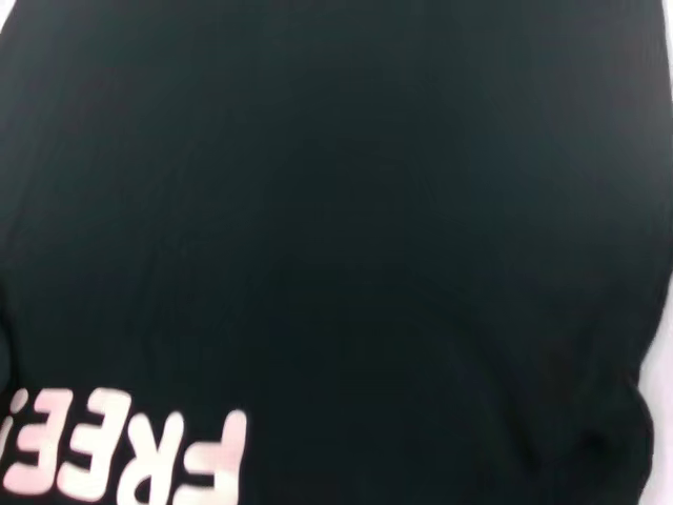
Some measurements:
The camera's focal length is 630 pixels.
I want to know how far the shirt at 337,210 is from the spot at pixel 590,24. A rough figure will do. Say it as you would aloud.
One hundred fifty-five millimetres
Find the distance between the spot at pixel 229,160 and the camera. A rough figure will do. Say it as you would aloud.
Three hundred eighty-seven millimetres
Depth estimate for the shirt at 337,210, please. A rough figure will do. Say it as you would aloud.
Three hundred thirty-four millimetres
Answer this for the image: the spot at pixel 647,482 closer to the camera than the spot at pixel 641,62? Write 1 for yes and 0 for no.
1
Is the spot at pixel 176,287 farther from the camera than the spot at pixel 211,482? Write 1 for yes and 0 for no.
1
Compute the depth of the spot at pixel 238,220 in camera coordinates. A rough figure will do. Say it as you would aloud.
Three hundred sixty-two millimetres
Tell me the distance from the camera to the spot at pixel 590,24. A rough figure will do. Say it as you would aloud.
Three hundred sixteen millimetres
